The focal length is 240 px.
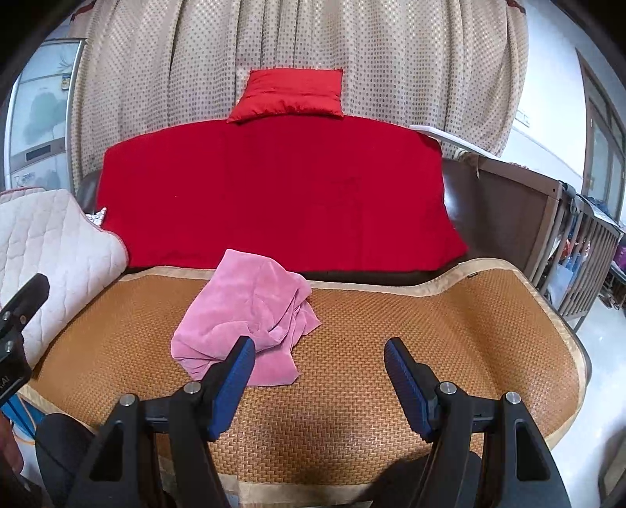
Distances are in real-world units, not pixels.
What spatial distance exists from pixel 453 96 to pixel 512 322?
0.957 metres

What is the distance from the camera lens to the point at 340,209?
2.118ft

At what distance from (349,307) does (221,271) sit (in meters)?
0.278

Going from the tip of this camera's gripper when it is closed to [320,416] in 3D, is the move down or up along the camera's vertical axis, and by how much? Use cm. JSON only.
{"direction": "down", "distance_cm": 17.0}

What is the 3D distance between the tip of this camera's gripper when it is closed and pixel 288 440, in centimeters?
23.8

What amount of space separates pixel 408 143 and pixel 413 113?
1.020 feet

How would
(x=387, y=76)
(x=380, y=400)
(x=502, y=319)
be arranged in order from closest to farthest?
(x=380, y=400) < (x=502, y=319) < (x=387, y=76)

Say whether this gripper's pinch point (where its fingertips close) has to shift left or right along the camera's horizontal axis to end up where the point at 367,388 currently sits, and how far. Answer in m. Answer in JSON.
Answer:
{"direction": "right", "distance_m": 0.080}

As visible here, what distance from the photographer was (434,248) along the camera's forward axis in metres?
0.656

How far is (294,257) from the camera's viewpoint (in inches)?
25.14

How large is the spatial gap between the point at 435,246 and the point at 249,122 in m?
0.695

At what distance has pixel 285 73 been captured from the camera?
69.2 cm

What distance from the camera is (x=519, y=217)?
586 mm

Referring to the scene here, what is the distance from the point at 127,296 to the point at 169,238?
0.721 feet

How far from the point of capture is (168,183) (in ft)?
2.044

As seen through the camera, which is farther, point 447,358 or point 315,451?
point 447,358

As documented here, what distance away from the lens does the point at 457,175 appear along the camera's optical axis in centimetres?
72.9

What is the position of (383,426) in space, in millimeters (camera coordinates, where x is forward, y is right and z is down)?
(285, 96, 223)

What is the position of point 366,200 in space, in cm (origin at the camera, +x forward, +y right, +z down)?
(64.9, 13.9, -20.1)

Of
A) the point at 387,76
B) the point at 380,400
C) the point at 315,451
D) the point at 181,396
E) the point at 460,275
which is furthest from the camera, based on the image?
the point at 387,76

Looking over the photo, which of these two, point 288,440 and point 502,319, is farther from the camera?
point 502,319

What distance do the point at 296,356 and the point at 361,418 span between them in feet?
0.495

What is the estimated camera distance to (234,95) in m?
0.712

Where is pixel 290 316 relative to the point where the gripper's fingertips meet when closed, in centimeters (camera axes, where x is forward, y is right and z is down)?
(26.7, -4.6, 3.9)

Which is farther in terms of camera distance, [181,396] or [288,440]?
[288,440]

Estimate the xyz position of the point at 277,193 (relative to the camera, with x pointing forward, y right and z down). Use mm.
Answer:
(641, -108, -219)

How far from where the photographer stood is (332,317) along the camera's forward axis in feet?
1.588
